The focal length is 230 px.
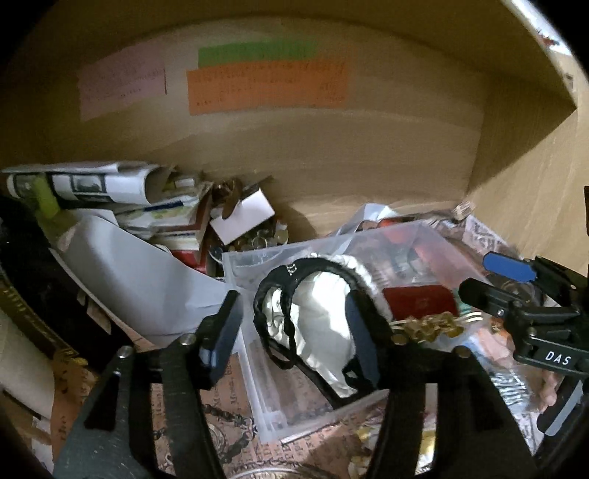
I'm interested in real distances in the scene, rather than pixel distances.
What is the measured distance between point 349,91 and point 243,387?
0.37 metres

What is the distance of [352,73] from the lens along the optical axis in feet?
0.77

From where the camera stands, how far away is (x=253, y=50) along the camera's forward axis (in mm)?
199

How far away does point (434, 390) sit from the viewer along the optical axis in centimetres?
15.6

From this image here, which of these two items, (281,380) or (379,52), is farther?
(379,52)

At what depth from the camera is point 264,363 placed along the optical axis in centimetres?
19.1

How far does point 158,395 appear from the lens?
5.98 inches

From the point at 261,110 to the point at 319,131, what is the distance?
83mm

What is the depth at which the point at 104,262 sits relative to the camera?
0.15 metres

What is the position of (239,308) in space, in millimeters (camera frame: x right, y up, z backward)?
(-29, -36, -110)

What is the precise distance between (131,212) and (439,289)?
32.9cm

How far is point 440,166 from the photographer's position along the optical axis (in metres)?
0.35

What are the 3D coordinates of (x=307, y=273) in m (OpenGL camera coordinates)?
(0.010, -0.027, -0.174)

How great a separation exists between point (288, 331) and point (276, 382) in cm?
6.9

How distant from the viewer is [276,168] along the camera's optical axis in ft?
1.00

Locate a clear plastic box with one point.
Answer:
(423, 247)

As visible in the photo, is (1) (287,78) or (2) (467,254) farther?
(2) (467,254)

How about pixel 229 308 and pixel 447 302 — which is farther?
pixel 447 302
